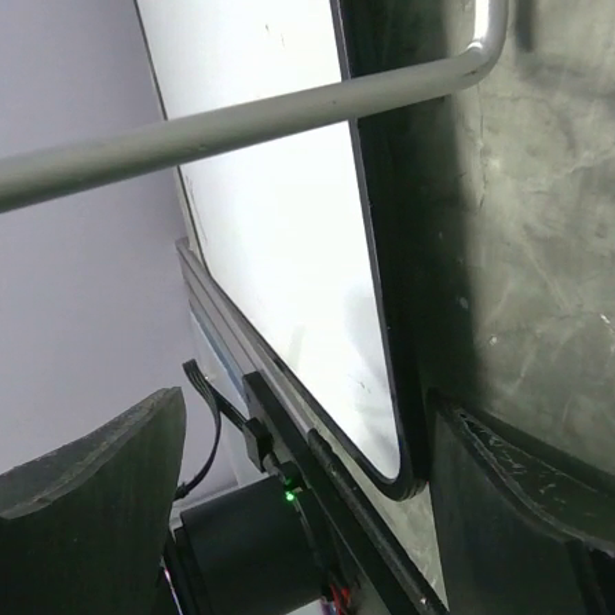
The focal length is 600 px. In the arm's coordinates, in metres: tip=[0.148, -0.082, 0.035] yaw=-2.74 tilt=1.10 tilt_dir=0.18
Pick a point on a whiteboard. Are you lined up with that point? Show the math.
Whiteboard: pixel (242, 51)
Where the gripper would land if lowered straight down: (372, 379)
Offset right in the image ≈ -0.097 m
Offset up in the image ≈ 0.059 m
Image right, in the arm's axes = (cos(yaw), sin(yaw)) = (cos(-2.74), sin(-2.74)) = (-0.920, -0.391)
Image up, in the arm's axes = (-sin(yaw), cos(yaw)) = (0.391, -0.920)
Move = offset right * image right + offset up * image up = -0.097 * (-0.920, -0.391) + 0.059 * (0.391, -0.920) = (0.112, -0.016) m
New position = tip + move = (0.148, -0.082) + (0.112, -0.016) = (0.260, -0.098) m
Length of the move = sqrt(0.112^2 + (-0.016)^2) = 0.113 m
Lined up (within 0.02 m)? 0.113 >= 0.02, so no
